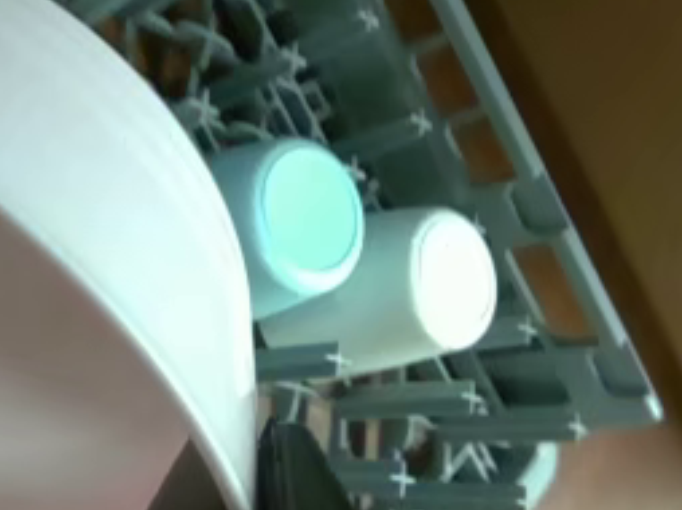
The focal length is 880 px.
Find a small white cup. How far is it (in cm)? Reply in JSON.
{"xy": [294, 202], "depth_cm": 30.5}
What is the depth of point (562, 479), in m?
0.536
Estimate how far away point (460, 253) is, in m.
0.354
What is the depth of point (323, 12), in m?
0.453
